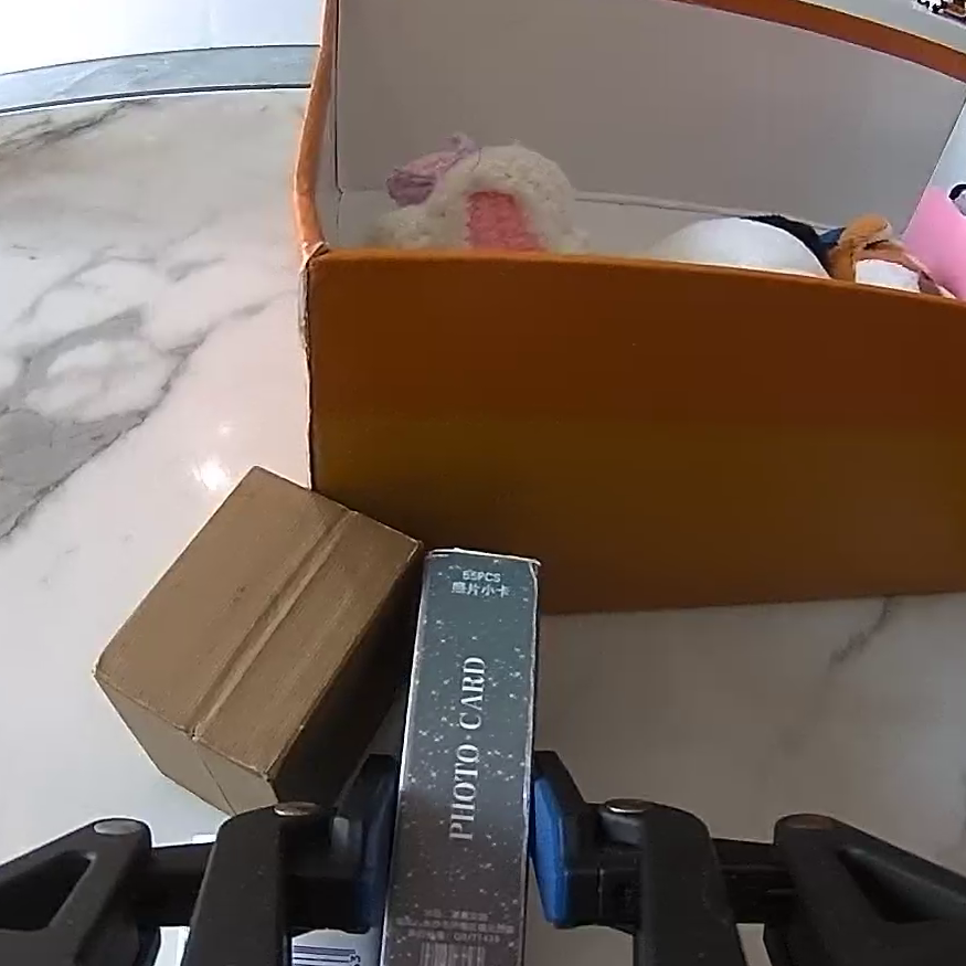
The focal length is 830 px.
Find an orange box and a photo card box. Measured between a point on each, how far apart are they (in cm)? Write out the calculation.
Orange box: pixel (742, 458), depth: about 17.4 cm
Photo card box: pixel (466, 778), depth: about 13.4 cm
Difference across the image: about 8.5 cm
Depth difference = 17.4 - 13.4 = 4.0 cm
Straight-line distance = sqrt(difference across the image^2 + depth difference^2) = sqrt(8.5^2 + 4.0^2) = 9.4 cm
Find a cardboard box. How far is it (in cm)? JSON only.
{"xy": [256, 651], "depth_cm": 15.0}
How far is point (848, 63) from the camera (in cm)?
28.0
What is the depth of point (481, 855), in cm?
12.7
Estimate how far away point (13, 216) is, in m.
0.32
